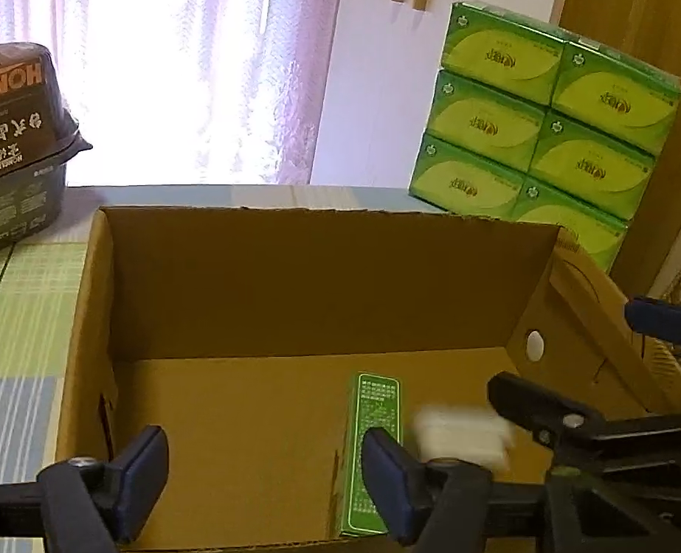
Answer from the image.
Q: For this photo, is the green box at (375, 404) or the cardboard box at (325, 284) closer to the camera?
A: The green box.
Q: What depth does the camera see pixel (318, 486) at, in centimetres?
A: 32.6 centimetres.
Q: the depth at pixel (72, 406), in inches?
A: 7.4 inches.
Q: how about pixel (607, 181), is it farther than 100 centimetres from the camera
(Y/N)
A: N.
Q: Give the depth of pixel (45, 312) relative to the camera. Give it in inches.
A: 15.6 inches.
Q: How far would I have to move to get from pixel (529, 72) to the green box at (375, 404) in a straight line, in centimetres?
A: 41.3 centimetres.
